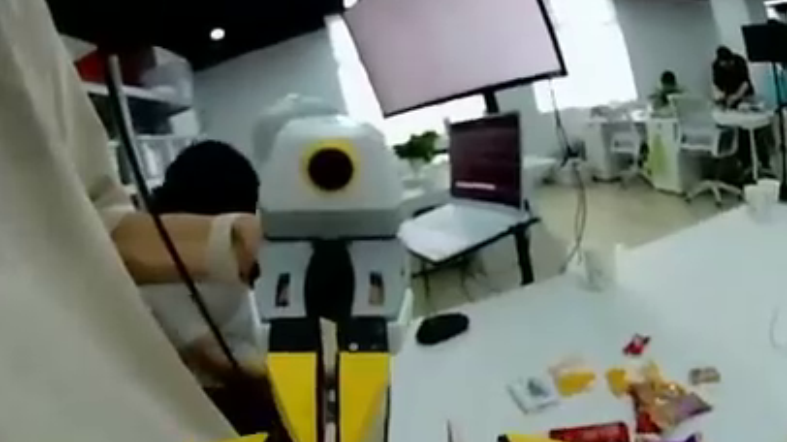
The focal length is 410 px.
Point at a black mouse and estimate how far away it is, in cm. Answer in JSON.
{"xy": [439, 328], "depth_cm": 72.5}
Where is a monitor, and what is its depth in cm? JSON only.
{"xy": [454, 28], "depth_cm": 80.7}
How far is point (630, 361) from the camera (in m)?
0.499
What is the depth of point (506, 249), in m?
2.752
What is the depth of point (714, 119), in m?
2.624
